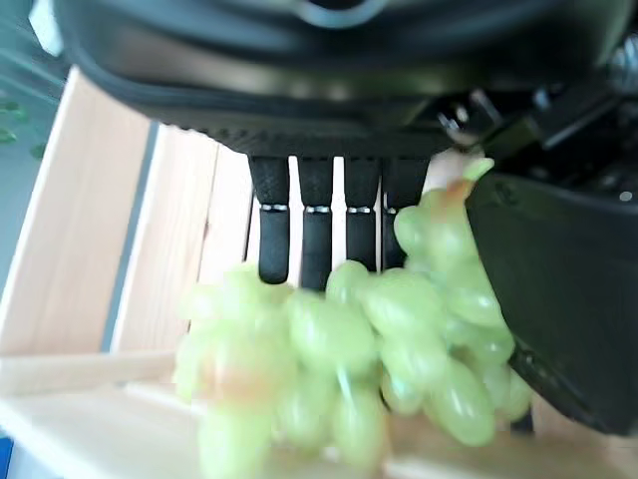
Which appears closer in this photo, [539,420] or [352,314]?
[352,314]

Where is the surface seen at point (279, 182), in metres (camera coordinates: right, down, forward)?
(-0.022, -0.026, 0.119)

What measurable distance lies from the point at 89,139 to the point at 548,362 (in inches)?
12.96

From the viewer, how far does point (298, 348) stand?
93 millimetres

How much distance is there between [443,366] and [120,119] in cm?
31.9

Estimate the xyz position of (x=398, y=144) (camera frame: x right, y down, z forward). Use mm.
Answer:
(15, -25, 72)

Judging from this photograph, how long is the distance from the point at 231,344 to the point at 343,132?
0.069m

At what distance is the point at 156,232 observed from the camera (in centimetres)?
27.5

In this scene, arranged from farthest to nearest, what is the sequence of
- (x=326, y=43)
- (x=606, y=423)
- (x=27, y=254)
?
(x=27, y=254) → (x=606, y=423) → (x=326, y=43)

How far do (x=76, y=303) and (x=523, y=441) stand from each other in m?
0.301

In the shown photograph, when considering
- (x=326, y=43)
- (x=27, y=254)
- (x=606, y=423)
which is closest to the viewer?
(x=326, y=43)

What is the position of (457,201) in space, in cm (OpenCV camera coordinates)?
(3.5, -1.4, 8.6)

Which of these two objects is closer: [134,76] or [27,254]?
[134,76]

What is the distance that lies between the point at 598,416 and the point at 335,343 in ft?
0.217

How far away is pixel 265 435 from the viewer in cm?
9.7

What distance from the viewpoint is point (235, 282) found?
0.379 ft

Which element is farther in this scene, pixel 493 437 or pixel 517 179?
pixel 493 437

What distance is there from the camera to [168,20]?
0.047m

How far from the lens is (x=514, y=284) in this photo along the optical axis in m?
0.075

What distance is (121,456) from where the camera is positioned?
0.120 meters

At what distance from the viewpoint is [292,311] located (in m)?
0.099

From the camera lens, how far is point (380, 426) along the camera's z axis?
9.1cm

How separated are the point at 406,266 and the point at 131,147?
0.926 feet
